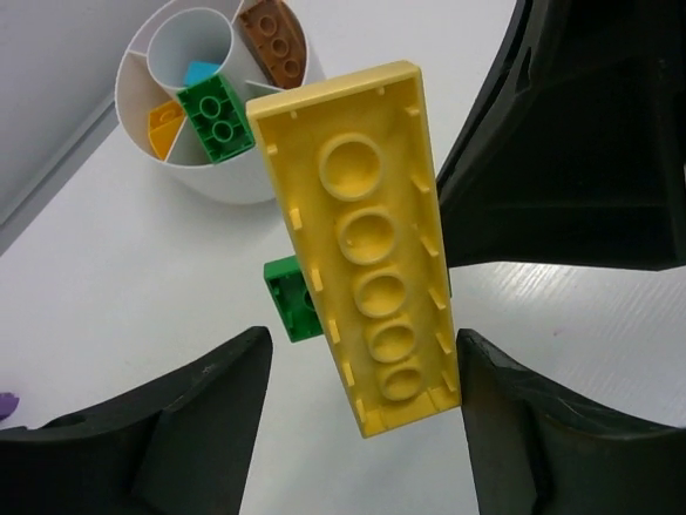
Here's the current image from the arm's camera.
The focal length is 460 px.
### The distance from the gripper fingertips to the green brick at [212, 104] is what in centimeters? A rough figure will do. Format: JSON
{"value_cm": 22}

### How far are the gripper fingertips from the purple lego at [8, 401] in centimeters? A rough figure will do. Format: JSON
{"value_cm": 40}

